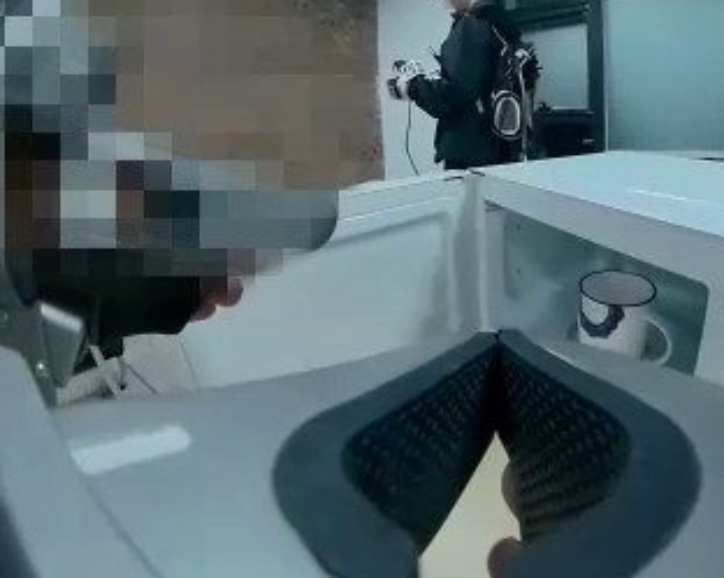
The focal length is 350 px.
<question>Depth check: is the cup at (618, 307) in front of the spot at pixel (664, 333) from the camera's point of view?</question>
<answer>yes</answer>
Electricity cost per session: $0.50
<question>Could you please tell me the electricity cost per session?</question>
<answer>$0.50</answer>
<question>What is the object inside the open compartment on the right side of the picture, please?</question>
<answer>A white mug with a dark rim</answer>
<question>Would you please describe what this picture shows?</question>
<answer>A dark two-fingered gripper is in front of an open white compartment holding a white mug, with a pixelated area at the upper left and a person in dark clothing standing in the background.</answer>
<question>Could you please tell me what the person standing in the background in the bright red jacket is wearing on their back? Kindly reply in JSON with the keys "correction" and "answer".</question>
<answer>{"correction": "The jacket is dark, not bright red.", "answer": "a backpack"}</answer>
